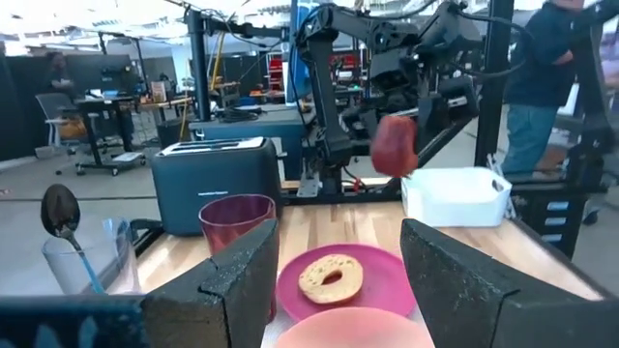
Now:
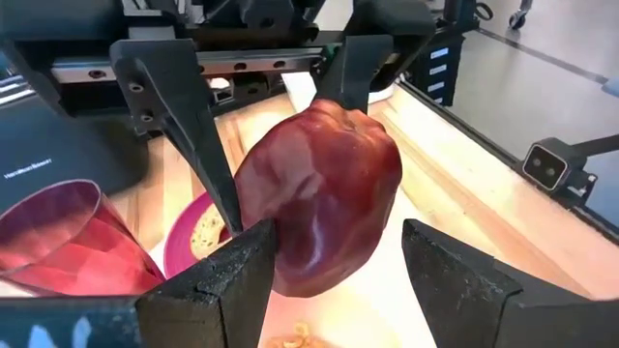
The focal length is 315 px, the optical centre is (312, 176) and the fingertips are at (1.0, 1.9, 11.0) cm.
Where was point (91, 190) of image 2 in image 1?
[265, 201]
